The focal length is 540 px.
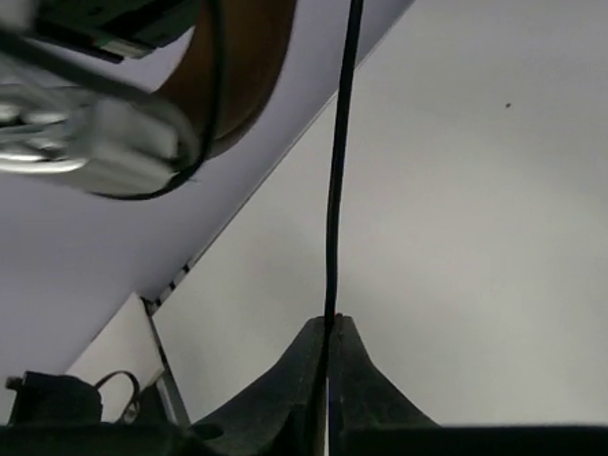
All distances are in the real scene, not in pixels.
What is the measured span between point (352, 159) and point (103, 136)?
46.3cm

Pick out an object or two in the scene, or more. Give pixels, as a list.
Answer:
- thin dark cable (345, 119)
- headphones (89, 65)

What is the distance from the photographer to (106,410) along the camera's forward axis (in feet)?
2.07

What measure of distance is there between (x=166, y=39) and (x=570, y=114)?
12.38 inches

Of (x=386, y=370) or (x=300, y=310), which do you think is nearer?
(x=386, y=370)

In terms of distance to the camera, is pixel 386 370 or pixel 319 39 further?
pixel 319 39

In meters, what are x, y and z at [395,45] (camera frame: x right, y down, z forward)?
(0.108, -0.214, 0.643)

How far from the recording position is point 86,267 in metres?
0.72

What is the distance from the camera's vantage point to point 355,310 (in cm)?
44.8

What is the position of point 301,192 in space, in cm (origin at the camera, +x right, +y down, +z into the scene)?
(-0.1, -3.9, 60.8)

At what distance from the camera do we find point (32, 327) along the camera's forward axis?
728 mm

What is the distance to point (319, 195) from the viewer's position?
22.84 inches

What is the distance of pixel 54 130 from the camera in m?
0.12

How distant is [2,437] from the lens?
0.04m

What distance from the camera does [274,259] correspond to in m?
0.57

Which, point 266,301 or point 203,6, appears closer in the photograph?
point 203,6

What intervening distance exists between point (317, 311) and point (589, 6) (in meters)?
0.35

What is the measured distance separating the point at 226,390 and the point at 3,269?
1.173 ft
